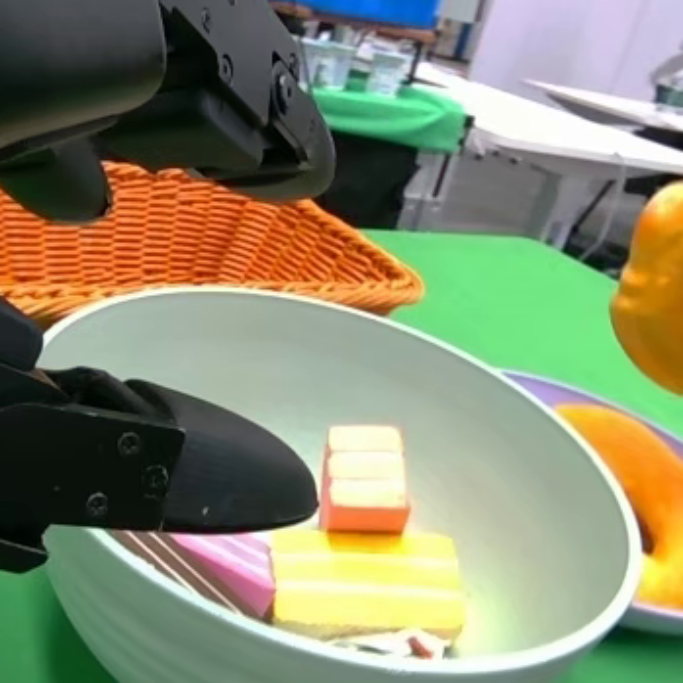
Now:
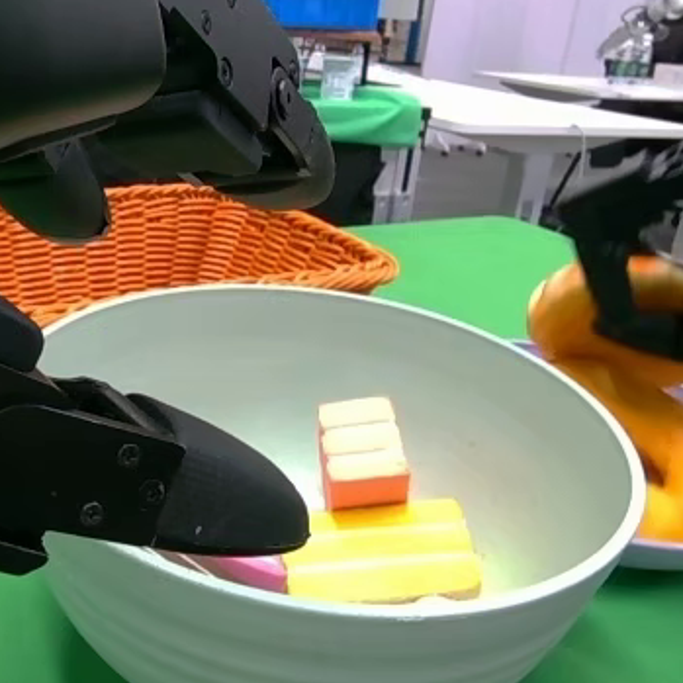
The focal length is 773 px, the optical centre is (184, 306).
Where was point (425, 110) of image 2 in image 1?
[468, 118]
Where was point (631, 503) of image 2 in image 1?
[625, 577]
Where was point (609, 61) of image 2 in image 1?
[661, 87]
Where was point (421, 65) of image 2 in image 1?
[469, 65]
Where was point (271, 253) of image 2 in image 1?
[297, 253]
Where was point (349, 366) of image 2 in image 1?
[363, 387]
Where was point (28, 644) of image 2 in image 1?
[16, 620]
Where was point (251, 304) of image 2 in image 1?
[276, 312]
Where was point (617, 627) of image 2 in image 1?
out of view
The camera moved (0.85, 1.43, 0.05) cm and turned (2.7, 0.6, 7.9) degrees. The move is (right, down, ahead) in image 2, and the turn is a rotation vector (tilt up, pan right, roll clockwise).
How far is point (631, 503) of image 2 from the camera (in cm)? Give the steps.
In image 1: (625, 577)
Lens distortion: too large to triangulate
Depth by eye ≈ 21.4 cm
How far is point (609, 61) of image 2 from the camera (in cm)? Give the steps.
In image 1: (661, 87)
Lens distortion: too large to triangulate
Depth by eye ≈ 259.1 cm
